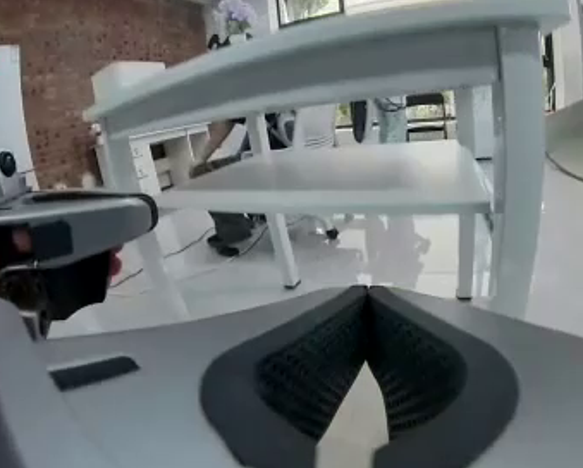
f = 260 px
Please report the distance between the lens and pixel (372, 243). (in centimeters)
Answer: roughly 133.2 centimeters
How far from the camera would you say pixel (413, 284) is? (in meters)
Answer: roughly 0.980 meters
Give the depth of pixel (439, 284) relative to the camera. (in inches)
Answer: roughly 36.4 inches
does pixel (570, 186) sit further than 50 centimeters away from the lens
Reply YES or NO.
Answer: YES
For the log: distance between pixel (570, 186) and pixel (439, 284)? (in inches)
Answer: roughly 56.3 inches
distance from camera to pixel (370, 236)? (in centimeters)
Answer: roughly 138.9 centimeters
